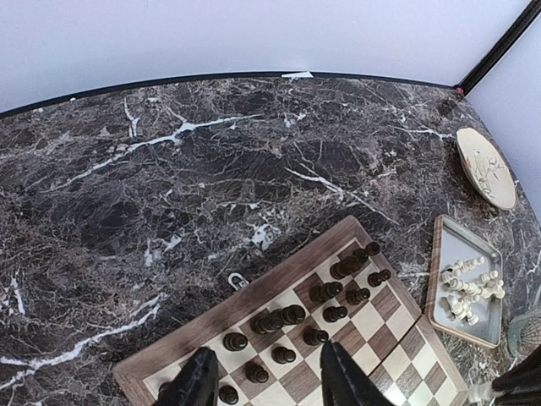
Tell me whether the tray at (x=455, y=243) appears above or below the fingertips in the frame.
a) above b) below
a) above
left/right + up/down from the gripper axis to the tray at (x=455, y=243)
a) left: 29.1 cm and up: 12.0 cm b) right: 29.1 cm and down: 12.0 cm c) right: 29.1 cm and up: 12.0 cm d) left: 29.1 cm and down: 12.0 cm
b) right: 29.1 cm and down: 12.0 cm
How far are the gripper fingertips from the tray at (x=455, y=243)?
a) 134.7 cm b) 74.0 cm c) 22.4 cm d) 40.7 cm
d) 40.7 cm
